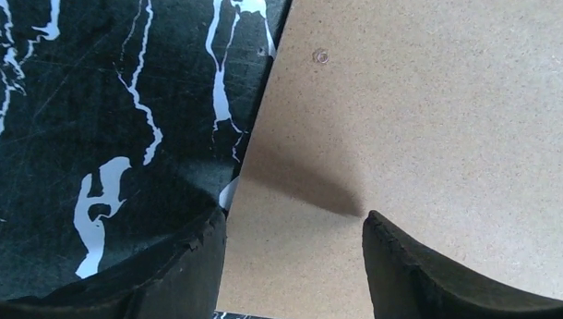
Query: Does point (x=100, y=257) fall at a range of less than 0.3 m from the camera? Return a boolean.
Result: True
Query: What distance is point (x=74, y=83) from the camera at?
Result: Close to 10.6 cm.
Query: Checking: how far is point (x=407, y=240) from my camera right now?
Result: Maybe 10.7 cm.
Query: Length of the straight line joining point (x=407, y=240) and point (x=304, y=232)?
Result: About 6.8 cm, straight-line.
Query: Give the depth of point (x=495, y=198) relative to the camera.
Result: The depth is 18.0 cm.
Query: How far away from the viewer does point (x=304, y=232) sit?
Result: Estimated at 16.9 cm.
